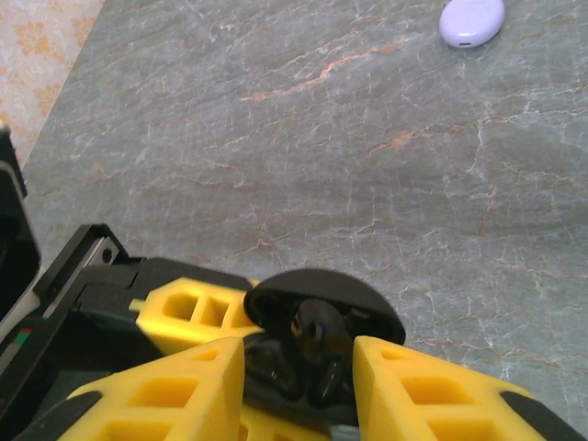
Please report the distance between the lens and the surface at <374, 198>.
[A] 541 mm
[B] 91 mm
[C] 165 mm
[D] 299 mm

[D] 299 mm

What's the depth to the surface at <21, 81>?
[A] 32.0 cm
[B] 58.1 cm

[B] 58.1 cm

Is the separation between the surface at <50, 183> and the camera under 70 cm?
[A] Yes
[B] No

[A] Yes

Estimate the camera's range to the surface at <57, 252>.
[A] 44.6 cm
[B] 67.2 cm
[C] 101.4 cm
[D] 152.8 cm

[A] 44.6 cm

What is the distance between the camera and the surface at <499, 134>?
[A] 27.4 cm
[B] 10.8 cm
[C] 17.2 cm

[A] 27.4 cm

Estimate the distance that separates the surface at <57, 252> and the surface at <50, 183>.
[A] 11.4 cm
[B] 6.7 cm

[A] 11.4 cm

